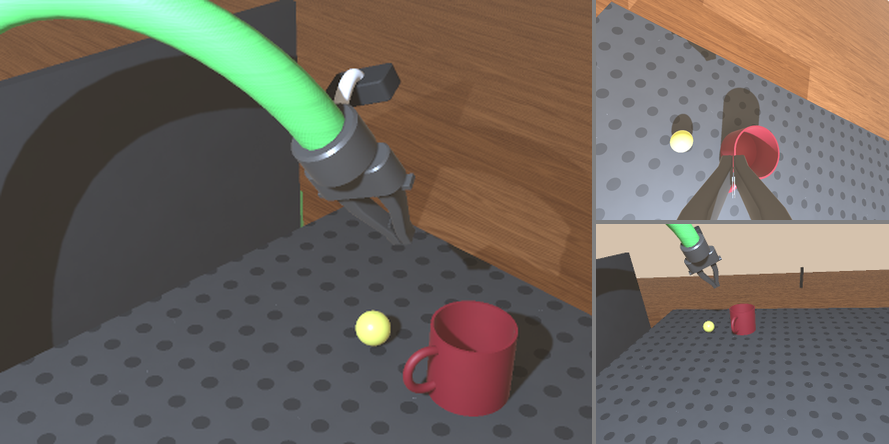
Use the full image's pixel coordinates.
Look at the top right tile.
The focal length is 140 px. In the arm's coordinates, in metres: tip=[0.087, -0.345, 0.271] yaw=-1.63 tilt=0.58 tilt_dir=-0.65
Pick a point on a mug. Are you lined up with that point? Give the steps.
Mug: pixel (753, 149)
Going straight down, the gripper lands at: (703, 155)
Gap right in the picture ≈ 0.112 m
Gap up in the picture ≈ 0.011 m
Picture right, in the arm's axes = (cos(yaw), sin(yaw)) = (cos(-1.63), sin(-1.63)) = (-0.059, -0.998)
Picture up, in the arm's axes = (-sin(yaw), cos(yaw)) = (0.998, -0.059)
Move = gap right × picture right + gap up × picture up = 0.112 × (-0.059, -0.998) + 0.011 × (0.998, -0.059) = (0.004, -0.112) m
Goal = tip + move = (0.087, -0.345) + (0.004, -0.112) = (0.091, -0.457) m
Distance to move = √(0.004² + (-0.112)²) = 0.112 m
Lined up (within 0.02 m)? 0.112 ≥ 0.02, so no
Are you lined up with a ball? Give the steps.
Ball: pixel (681, 141)
Going straight down, the gripper lands at: (703, 155)
Gap right in the picture ≈ -0.045 m
Gap up in the picture ≈ 0.027 m
Picture right, in the arm's axes = (cos(yaw), sin(yaw)) = (cos(-1.63), sin(-1.63)) = (-0.059, -0.998)
Picture up, in the arm's axes = (-sin(yaw), cos(yaw)) = (0.998, -0.059)
Move = gap right × picture right + gap up × picture up = -0.045 × (-0.059, -0.998) + 0.027 × (0.998, -0.059) = (0.030, 0.043) m
Goal = tip + move = (0.087, -0.345) + (0.030, 0.043) = (0.117, -0.302) m
Distance to move = √(0.030² + 0.043²) = 0.052 m
Lined up (within 0.02 m)? 0.052 ≥ 0.02, so no
